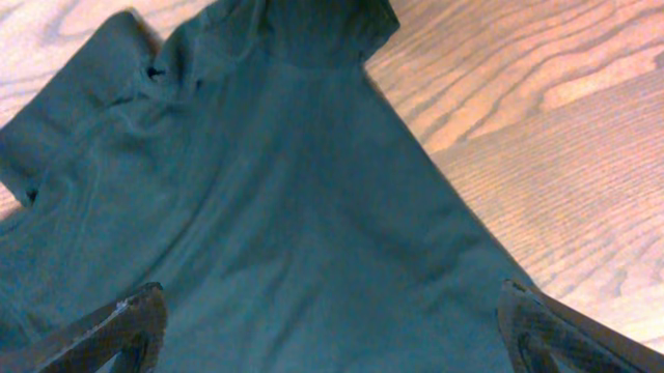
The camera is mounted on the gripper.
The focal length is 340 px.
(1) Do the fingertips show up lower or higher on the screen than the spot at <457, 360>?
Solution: higher
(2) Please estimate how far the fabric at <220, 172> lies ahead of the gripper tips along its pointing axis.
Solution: ~0.228 meters
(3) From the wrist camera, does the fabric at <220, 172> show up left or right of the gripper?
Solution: left
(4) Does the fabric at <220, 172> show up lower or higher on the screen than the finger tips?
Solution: higher
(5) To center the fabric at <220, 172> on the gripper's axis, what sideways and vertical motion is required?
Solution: left 0.106 meters, then down 0.053 meters
